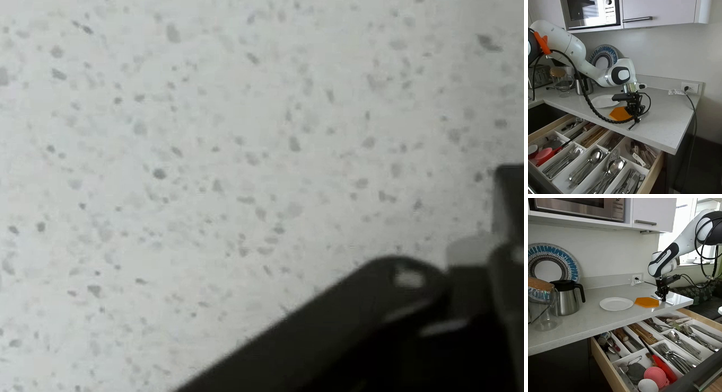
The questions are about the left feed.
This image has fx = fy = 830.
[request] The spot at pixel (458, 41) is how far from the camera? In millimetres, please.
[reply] 164
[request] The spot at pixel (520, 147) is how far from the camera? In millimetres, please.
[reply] 166
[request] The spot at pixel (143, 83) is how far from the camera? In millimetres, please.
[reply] 197
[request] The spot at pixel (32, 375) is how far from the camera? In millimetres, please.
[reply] 239
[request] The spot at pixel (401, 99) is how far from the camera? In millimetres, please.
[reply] 173
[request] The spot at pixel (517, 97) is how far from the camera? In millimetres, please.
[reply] 163
